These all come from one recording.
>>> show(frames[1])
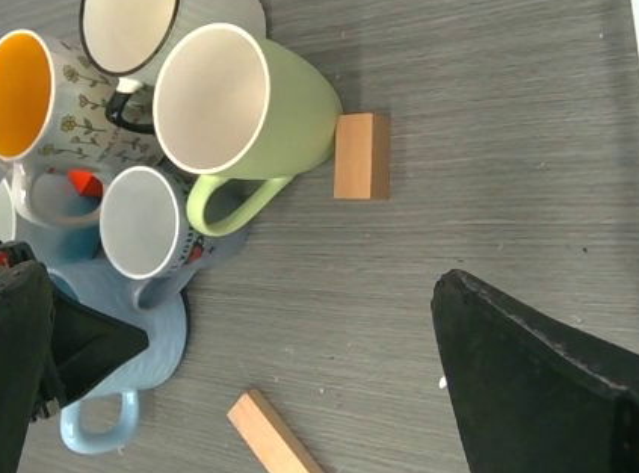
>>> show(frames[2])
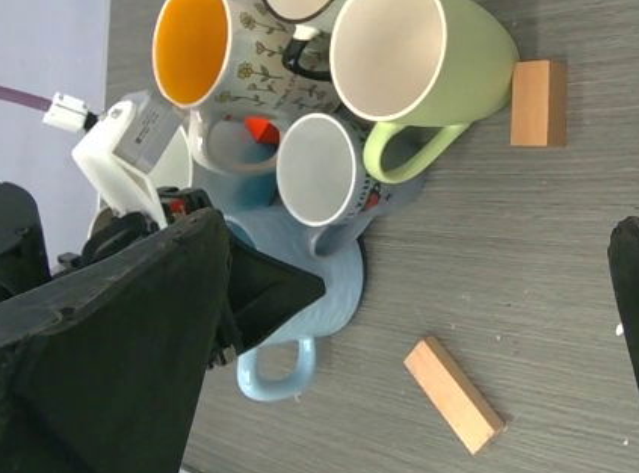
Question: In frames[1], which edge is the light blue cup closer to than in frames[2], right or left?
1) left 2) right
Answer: 1

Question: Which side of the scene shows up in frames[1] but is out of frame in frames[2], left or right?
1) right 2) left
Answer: 1

